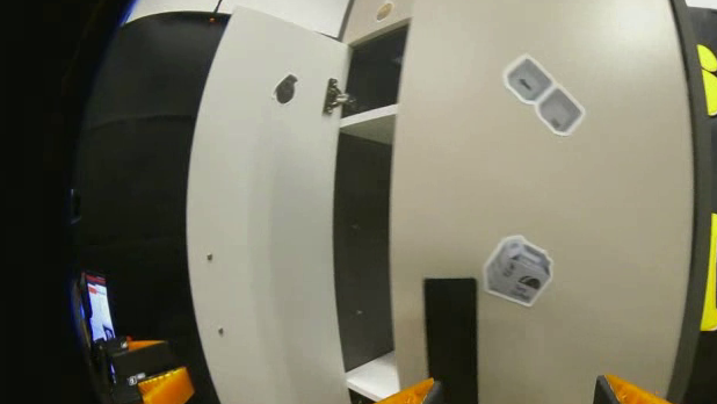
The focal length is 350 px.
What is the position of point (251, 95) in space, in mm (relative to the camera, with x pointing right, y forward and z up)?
(-180, 468, 179)

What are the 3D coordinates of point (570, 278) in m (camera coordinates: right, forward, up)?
(0.154, 0.219, -0.062)

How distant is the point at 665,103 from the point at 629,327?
0.212 meters

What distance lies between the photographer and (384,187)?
608 millimetres

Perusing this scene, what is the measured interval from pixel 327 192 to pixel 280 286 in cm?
16.7

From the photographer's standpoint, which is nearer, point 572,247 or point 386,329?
point 572,247

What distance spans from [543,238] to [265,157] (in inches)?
15.24

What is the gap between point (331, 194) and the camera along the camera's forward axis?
1.756 feet

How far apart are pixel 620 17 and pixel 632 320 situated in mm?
312

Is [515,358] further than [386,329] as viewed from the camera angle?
No

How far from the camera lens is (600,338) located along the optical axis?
0.199 meters

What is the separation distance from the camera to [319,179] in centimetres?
52.0

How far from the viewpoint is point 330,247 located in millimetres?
527

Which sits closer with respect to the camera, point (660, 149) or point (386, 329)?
point (660, 149)

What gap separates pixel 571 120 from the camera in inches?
9.03

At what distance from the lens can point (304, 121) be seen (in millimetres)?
506

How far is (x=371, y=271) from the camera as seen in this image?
57.8cm

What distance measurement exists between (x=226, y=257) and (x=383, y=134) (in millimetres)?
320

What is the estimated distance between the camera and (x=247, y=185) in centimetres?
47.1

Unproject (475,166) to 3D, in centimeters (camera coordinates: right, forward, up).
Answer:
(8.9, 26.3, 3.2)

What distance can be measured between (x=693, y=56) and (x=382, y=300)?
0.589m
